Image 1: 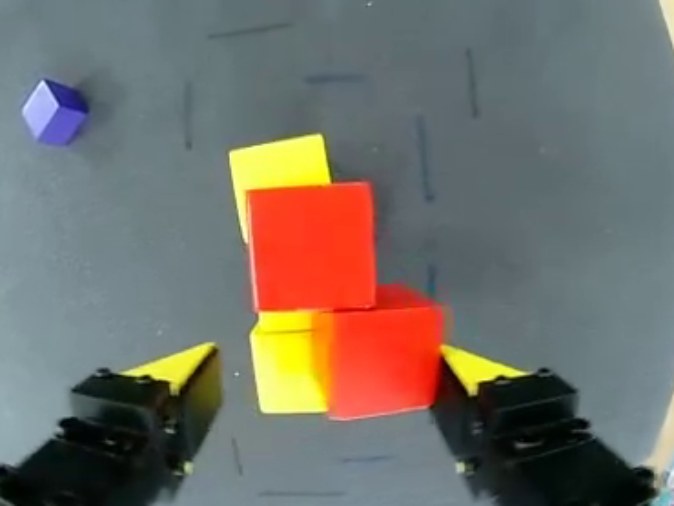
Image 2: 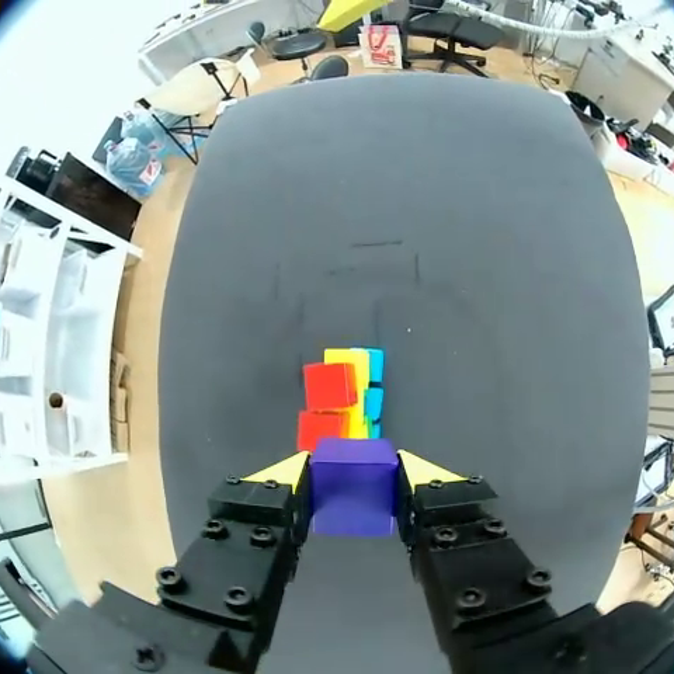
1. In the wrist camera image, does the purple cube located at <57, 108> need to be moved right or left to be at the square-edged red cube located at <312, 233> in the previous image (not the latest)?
right
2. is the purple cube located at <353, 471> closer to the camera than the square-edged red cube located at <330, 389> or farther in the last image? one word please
closer
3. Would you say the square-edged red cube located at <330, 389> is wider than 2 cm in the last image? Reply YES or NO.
YES
